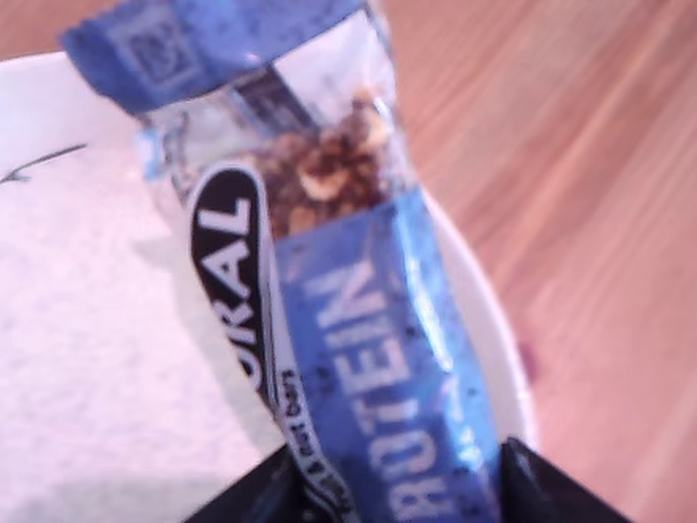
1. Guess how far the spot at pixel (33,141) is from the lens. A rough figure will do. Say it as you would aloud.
Nineteen centimetres
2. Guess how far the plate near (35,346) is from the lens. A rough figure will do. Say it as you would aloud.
Eighteen centimetres
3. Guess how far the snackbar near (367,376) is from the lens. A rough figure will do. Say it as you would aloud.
Eleven centimetres
